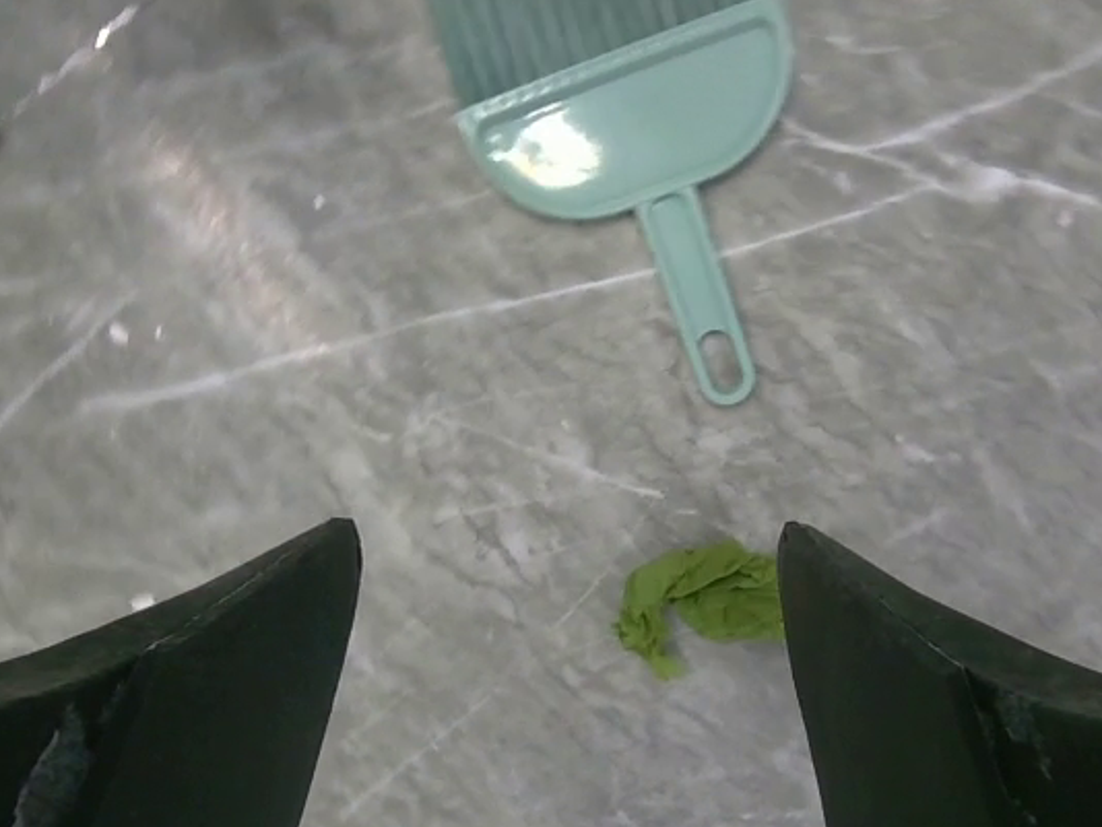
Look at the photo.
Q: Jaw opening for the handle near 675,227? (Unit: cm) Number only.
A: 2.1
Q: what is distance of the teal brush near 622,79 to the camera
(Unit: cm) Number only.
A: 29.3
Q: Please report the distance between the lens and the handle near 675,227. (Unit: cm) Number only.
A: 30.0
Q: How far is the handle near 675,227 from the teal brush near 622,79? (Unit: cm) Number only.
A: 5.6
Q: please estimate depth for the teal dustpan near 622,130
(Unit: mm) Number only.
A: 295
